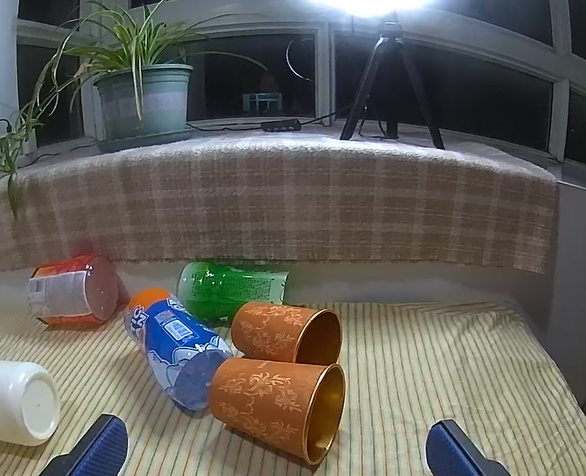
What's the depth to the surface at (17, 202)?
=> From where the picture was taken, the surface at (17, 202) is about 38.6 centimeters away.
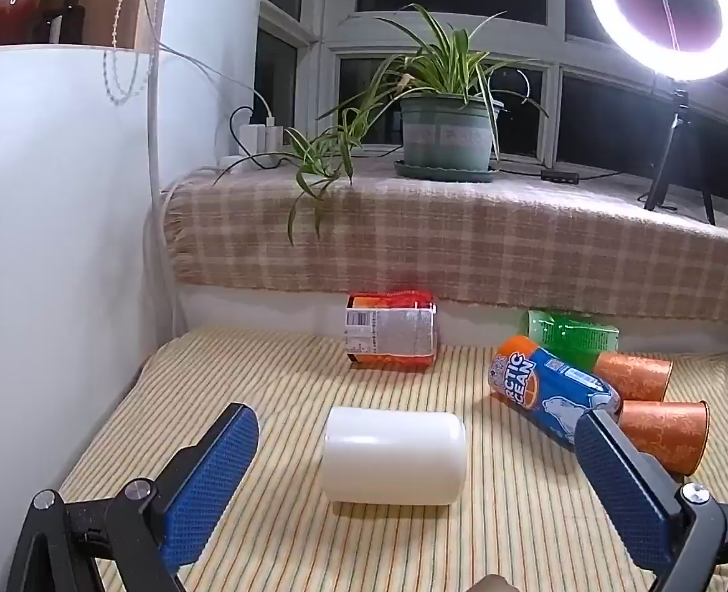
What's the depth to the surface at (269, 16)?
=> From where the picture was taken, the surface at (269, 16) is about 64.1 centimeters away.
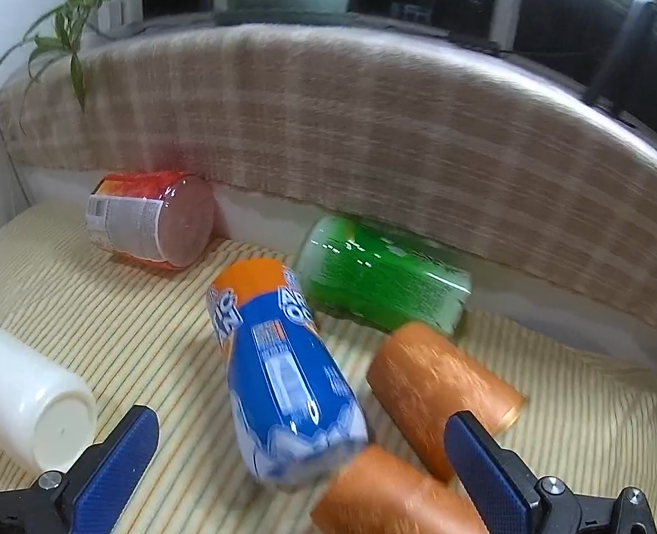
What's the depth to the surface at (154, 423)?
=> From where the picture was taken, the surface at (154, 423) is about 9.6 centimeters away.
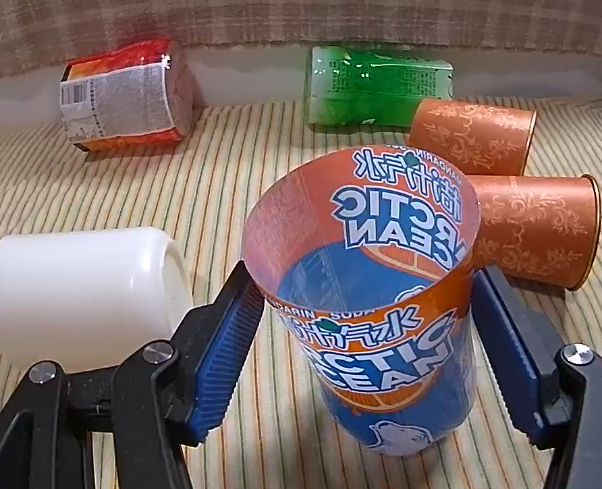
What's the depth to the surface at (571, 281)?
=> From where the picture was taken, the surface at (571, 281) is about 20.1 centimeters away.
